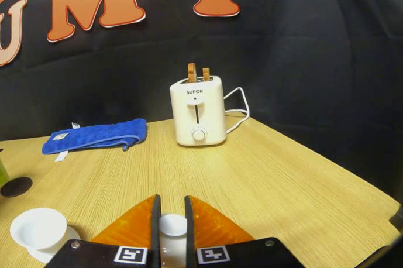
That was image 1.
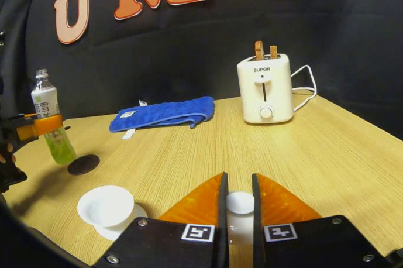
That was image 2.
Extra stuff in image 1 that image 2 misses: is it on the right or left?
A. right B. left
A. right
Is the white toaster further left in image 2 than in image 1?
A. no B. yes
A. no
